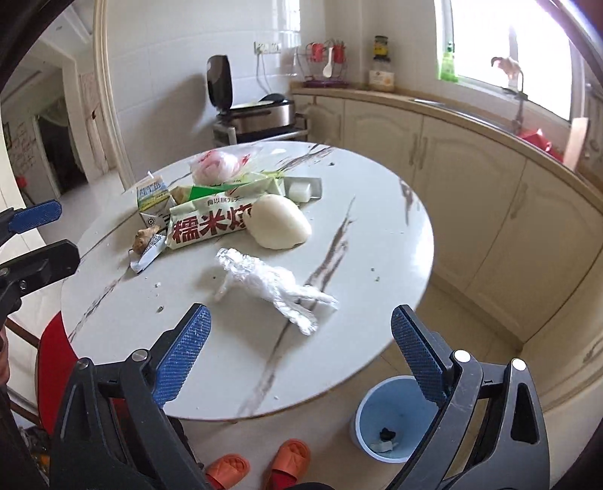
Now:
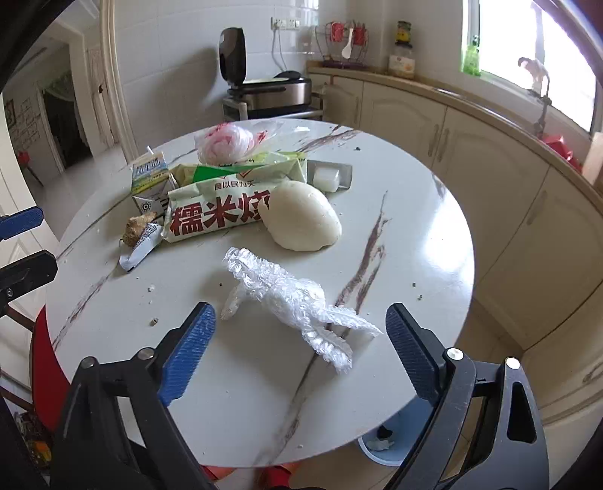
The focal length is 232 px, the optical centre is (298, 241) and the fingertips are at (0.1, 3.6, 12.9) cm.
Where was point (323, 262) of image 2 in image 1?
[295, 256]
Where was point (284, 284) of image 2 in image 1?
[261, 271]
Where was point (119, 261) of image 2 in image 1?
[130, 265]
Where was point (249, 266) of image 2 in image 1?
[235, 260]
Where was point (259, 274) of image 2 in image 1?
[242, 265]
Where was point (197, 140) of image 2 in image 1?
[191, 165]
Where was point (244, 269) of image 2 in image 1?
[231, 262]
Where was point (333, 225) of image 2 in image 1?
[303, 228]
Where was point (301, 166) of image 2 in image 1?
[278, 183]
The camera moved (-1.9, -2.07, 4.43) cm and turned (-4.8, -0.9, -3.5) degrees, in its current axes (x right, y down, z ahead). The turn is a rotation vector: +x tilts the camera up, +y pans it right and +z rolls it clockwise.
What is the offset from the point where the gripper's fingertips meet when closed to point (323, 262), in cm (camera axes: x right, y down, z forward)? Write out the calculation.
In image 1: (295, 256)
Lens distortion: small
With the camera's turn undone = (295, 256) rotated by (4.8, 0.9, 3.5) degrees = (298, 236)
Parallax in y = 236 − 262 = -26 px
Pixels from centre = 236 − 241 = -5 px
Depth = (focal length × move down − pixels from centre × move ahead) / parallax = (232 × (-2.07) − (-5) × 4.43) / (-26) = (-480.24 − (-22.15)) / (-26) = -458.09 / (-26) = 17.6 cm
Right of the camera = (x − centre x) × depth / focal length = (323 − 298) × 17.6 / 232 = 1.9 cm
Down from the camera = (y − centre y) × depth / focal length = (262 − 241) × 17.6 / 232 = 1.6 cm
From the fingertips = (right, down, depth) − fingertips = (1.9, 1.6, 17.6) − (0.1, 3.6, 12.9) = (1.8, -2.0, 4.7) cm
Between the fingers? no
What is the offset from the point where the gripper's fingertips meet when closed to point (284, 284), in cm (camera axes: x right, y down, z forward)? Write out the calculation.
In image 1: (261, 271)
Lens distortion: small
With the camera's turn undone = (261, 271) rotated by (4.8, 0.9, 3.5) degrees = (264, 249)
Parallax in y = 249 − 284 = -35 px
Pixels from centre = 249 − 241 = 8 px
Depth = (focal length × move down − pixels from centre × move ahead) / parallax = (232 × (-2.07) − 8 × 4.43) / (-35) = (-480.24 − 35.44) / (-35) = -515.68 / (-35) = 14.7 cm
Right of the camera = (x − centre x) × depth / focal length = (284 − 298) × 14.7 / 232 = -0.9 cm
Down from the camera = (y − centre y) × depth / focal length = (284 − 241) × 14.7 / 232 = 2.7 cm
From the fingertips = (right, down, depth) − fingertips = (-0.9, 2.7, 14.7) − (0.1, 3.6, 12.9) = (-1.0, -0.9, 1.8) cm
Between the fingers? no
